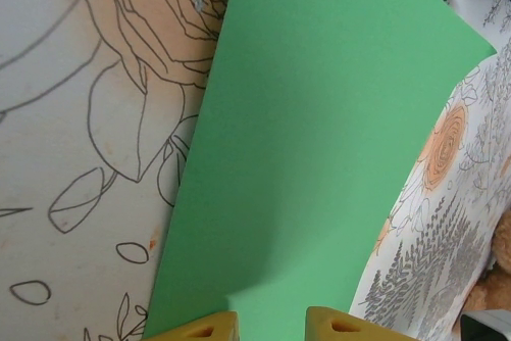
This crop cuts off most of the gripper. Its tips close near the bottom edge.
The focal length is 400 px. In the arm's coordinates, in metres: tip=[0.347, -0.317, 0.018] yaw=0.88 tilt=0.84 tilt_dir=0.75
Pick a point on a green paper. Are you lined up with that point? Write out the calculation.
Green paper: at (342, 59)
Where the gripper would land if lowered straight down: (246, 310)
Error right in the picture ≈ 0.030 m
Error up in the picture ≈ 0.056 m
Picture right, in the arm's axes = (cos(yaw), sin(yaw)) = (cos(0.88), sin(0.88)) = (0.637, 0.771)
Picture up, in the arm's axes = (-sin(yaw), cos(yaw)) = (-0.771, 0.637)
Move = error right · picture right + error up · picture up = 0.030 · (0.637, 0.771) + 0.056 · (-0.771, 0.637) = (-0.024, 0.059) m
New position = tip + move = (0.347, -0.317) + (-0.024, 0.059) = (0.323, -0.258) m
Length of the move = √((-0.024)² + 0.059²) = 0.064 m
Lined up (within 0.02 m)? 0.064 ≥ 0.02, so no
